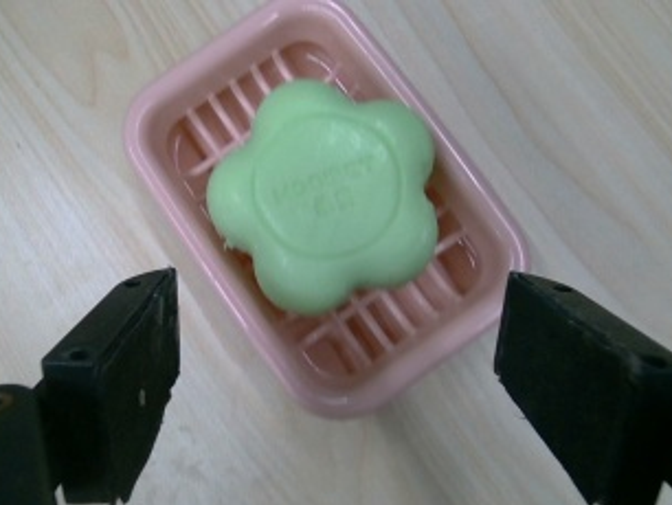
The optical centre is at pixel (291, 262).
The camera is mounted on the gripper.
Using a camera-centered coordinate system with x forward, y right, z down, where is the green flower-shaped soap, in millimeters?
(124, 7, -15)
